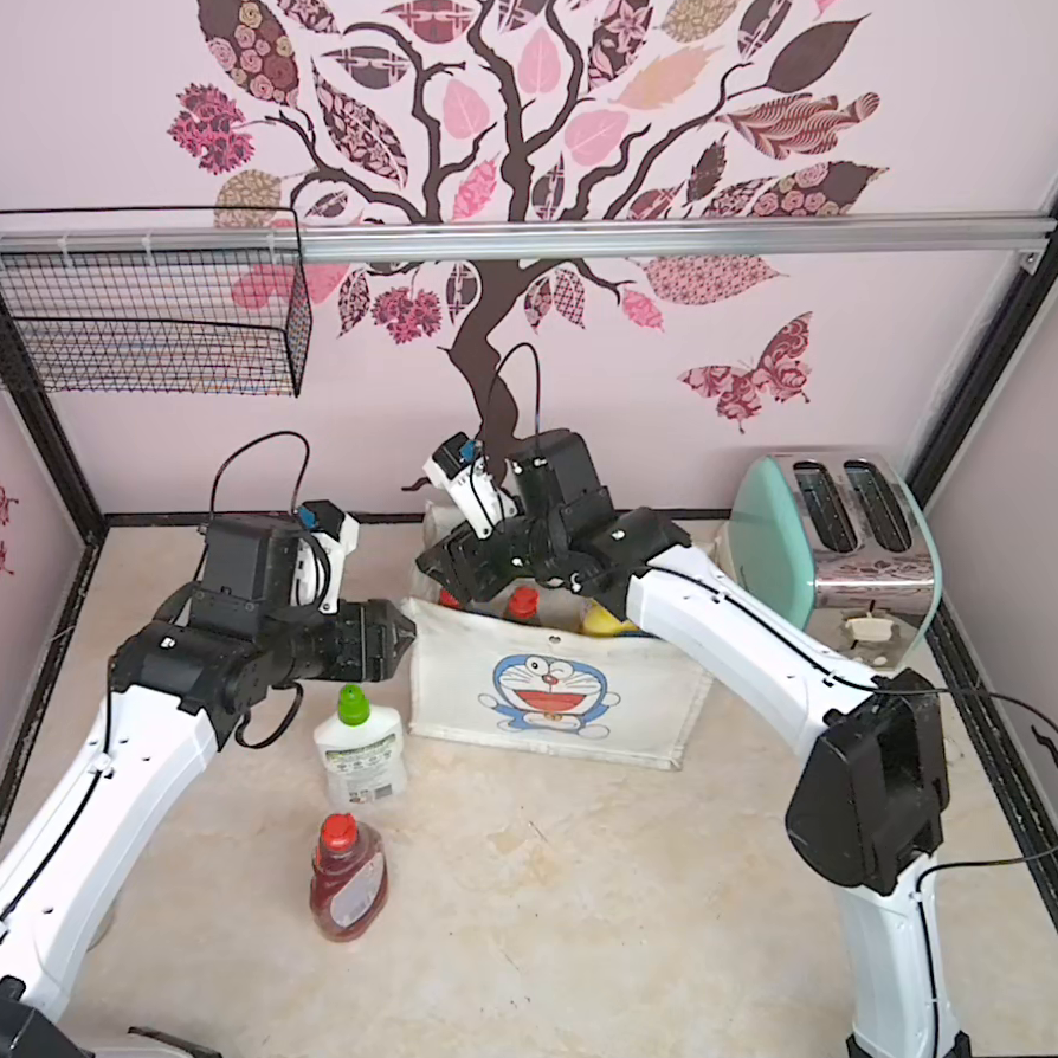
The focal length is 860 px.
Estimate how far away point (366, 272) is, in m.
1.003
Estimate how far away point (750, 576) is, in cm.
109.1
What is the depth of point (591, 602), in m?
0.665
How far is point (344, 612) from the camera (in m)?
0.689
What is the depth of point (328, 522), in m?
0.705
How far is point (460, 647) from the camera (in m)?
0.863
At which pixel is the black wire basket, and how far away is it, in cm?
(219, 290), 95.9 cm
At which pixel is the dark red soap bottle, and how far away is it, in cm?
(348, 879), 77.4 cm
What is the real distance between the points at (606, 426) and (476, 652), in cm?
48.0
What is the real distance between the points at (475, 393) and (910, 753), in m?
0.750
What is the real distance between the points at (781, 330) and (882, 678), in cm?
66.8
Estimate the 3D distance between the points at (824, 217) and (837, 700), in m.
0.658
